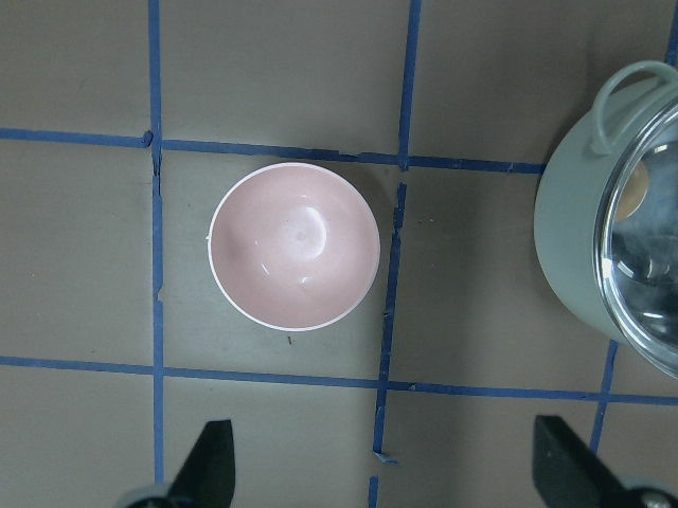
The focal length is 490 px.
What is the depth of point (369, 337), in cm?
51.4
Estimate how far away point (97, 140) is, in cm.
47.2
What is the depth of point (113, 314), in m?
0.509
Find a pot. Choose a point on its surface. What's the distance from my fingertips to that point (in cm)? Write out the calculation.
Where the fingertips would meet: at (379, 431), depth ≈ 16.0 cm
Pot: at (606, 206), depth ≈ 35.3 cm
Forward = object depth - fingertip depth = 35.3 - 16.0 = 19.3 cm
Right of the fingertips ≈ 17.8 cm
Down from the fingertips ≈ -9.3 cm
Straight-line distance = sqrt(forward^2 + right^2 + down^2) = sqrt(19.3^2 + 17.8^2 + (-9.3)^2) = 27.9 cm
